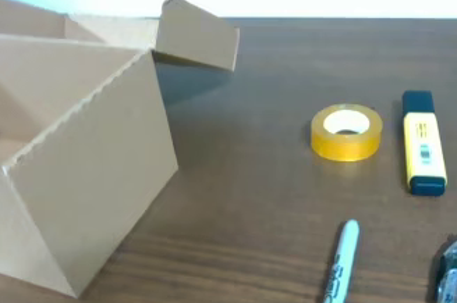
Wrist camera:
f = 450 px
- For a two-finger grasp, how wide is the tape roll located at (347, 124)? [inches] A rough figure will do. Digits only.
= 2
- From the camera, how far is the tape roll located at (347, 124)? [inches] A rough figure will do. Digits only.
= 14
